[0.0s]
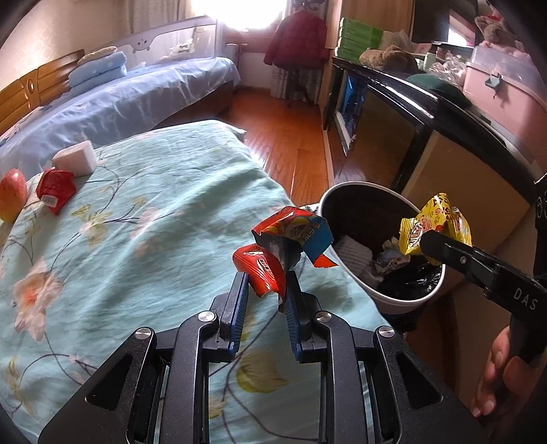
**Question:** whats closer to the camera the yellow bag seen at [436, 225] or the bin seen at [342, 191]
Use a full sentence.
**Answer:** The yellow bag seen at [436, 225] and the bin seen at [342, 191] differ in depth, and the closer of them is the yellow bag.

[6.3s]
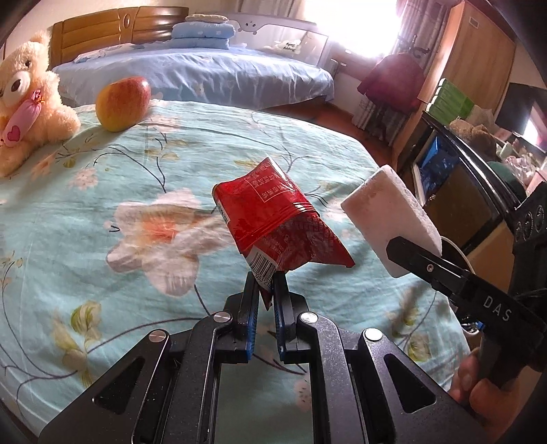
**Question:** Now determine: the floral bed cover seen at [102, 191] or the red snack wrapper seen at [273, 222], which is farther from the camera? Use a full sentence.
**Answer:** Checking the floral bed cover seen at [102, 191] against the red snack wrapper seen at [273, 222], the farther from the camera turns out to be the floral bed cover.

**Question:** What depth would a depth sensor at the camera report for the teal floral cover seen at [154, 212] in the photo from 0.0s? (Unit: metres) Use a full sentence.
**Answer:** The z-distance from the camera to the teal floral cover seen at [154, 212] in the photo from 0.0s is 0.203m.

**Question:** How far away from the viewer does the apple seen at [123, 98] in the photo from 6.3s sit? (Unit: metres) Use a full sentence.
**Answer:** From the lens, the apple seen at [123, 98] in the photo from 6.3s is about 0.202m away.

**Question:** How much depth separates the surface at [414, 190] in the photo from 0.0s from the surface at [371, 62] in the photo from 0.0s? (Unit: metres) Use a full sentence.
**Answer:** From the camera, the surface at [371, 62] in the photo from 0.0s is more distant than the surface at [414, 190] in the photo from 0.0s by 0.378m.

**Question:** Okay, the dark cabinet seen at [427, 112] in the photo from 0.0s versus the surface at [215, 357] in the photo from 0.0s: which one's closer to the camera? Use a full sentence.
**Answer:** Of the surface at [215, 357] in the photo from 0.0s and the dark cabinet seen at [427, 112] in the photo from 0.0s, the one nearer the lens is the surface at [215, 357] in the photo from 0.0s.

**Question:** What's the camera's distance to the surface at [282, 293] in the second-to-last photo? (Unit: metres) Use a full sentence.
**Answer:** The z-distance from the camera to the surface at [282, 293] in the second-to-last photo is 0.103m.

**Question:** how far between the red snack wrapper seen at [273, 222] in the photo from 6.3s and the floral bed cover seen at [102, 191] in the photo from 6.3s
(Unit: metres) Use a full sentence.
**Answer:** The red snack wrapper seen at [273, 222] in the photo from 6.3s and the floral bed cover seen at [102, 191] in the photo from 6.3s are 0.182m apart.

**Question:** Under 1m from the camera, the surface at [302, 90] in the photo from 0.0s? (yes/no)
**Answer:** No

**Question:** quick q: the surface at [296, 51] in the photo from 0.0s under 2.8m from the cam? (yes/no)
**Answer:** Yes

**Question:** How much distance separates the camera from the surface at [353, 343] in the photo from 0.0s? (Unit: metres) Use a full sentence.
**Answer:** The surface at [353, 343] in the photo from 0.0s appears at a camera distance of 0.061m.

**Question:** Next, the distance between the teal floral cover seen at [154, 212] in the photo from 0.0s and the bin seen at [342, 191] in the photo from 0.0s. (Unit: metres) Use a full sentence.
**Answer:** The 3D distance between the teal floral cover seen at [154, 212] in the photo from 0.0s and the bin seen at [342, 191] in the photo from 0.0s comes to 0.252m.

